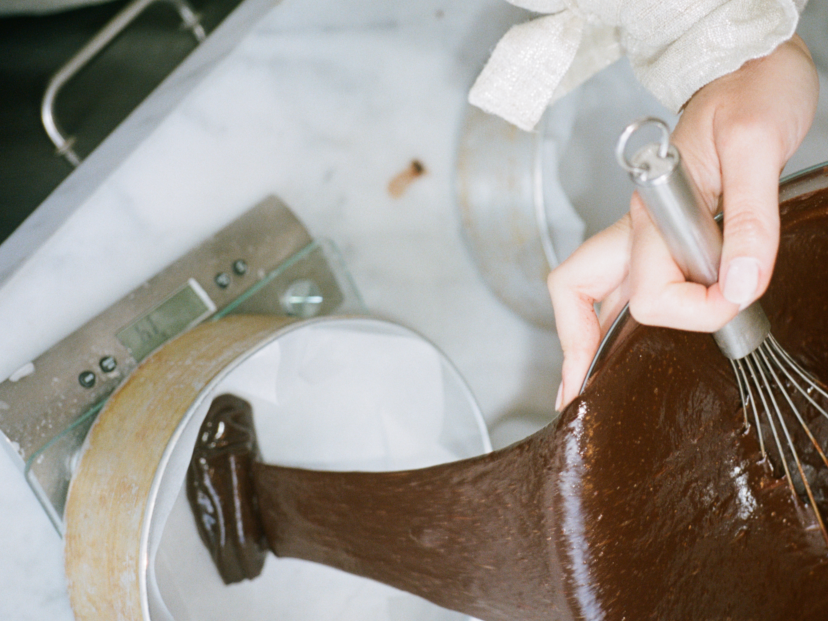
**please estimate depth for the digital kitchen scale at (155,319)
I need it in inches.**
23.8 inches.

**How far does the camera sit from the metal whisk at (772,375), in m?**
0.524 metres.

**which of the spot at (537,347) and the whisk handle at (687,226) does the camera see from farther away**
The spot at (537,347).

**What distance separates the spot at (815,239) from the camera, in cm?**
52.2 centimetres.

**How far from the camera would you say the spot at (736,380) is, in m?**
0.526 metres.

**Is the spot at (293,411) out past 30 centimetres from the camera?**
Yep.

